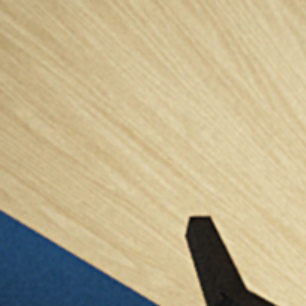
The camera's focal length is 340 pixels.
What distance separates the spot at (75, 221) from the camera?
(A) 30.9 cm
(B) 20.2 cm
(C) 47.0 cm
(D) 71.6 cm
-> C
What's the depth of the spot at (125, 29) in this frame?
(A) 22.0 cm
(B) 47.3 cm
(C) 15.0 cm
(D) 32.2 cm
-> D
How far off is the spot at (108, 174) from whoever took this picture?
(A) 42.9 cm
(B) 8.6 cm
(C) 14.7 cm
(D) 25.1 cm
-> A
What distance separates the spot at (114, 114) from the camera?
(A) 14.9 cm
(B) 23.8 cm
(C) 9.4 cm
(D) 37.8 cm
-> D
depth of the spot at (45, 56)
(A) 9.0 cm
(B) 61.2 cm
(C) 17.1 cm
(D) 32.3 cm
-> D
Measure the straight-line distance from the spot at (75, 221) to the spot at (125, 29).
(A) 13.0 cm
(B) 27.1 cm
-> B
